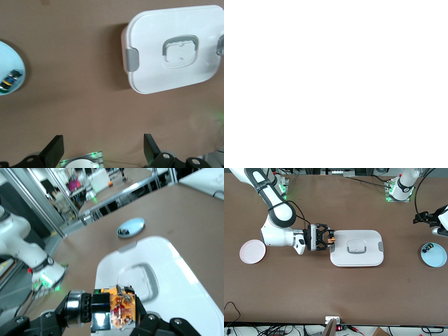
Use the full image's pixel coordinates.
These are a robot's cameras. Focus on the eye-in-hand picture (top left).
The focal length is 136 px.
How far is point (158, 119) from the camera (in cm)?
69.1
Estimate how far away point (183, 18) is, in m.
0.38
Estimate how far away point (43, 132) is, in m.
0.56
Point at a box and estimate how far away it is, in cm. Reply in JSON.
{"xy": [196, 70], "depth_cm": 45.0}
